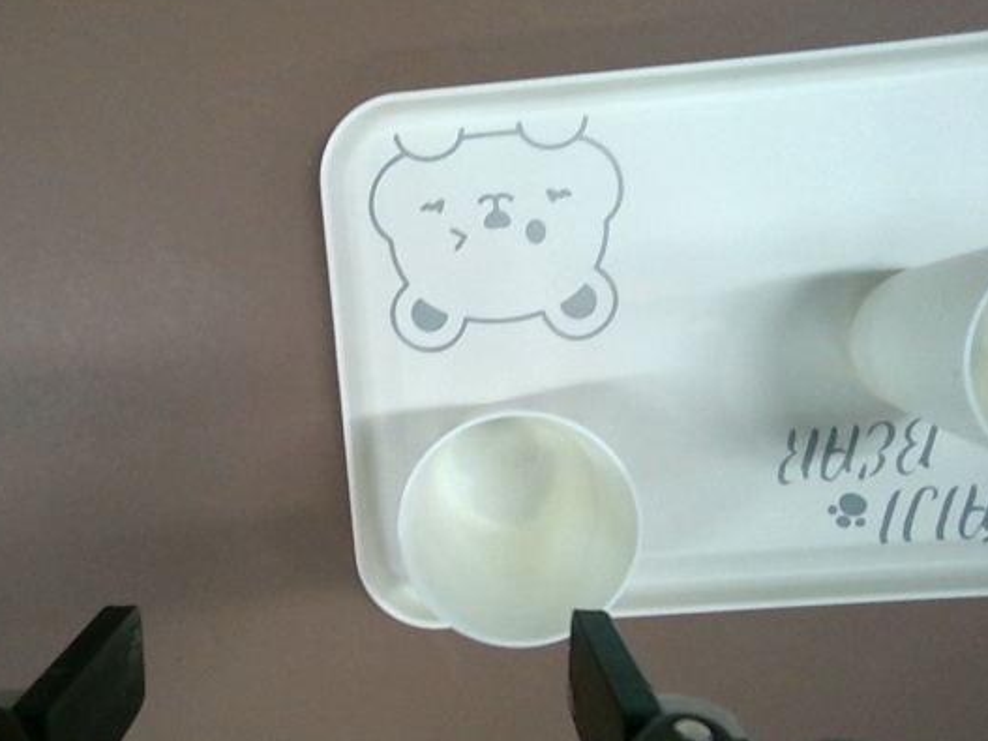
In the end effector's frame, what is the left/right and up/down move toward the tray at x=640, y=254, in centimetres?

10.8 to the right, then 9.9 up

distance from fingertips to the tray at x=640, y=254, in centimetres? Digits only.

20.5

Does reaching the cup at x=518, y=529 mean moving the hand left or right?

right

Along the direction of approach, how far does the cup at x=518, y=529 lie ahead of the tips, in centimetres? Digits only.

14.6

